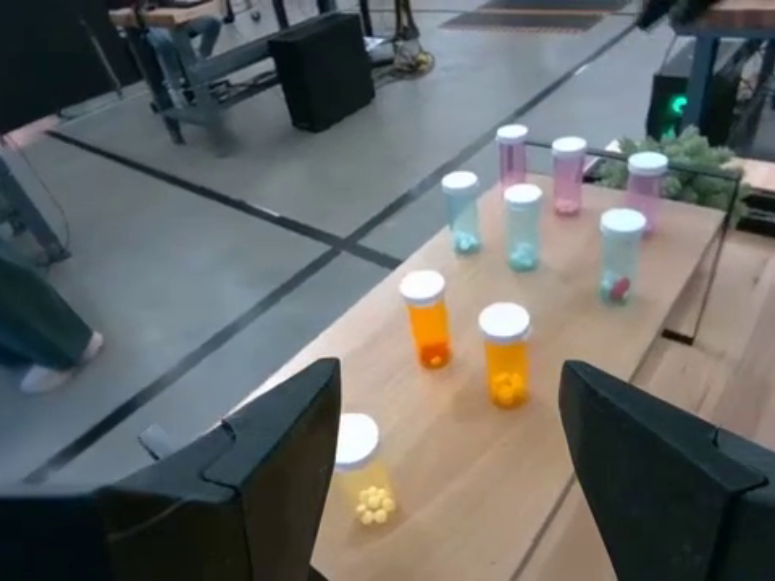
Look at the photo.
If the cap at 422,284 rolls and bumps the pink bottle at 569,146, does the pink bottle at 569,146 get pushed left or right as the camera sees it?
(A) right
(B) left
A
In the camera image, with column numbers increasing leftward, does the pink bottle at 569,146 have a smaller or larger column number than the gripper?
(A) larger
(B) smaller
B
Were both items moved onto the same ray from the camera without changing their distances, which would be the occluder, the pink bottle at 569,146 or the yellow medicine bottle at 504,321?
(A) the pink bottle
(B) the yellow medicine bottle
B
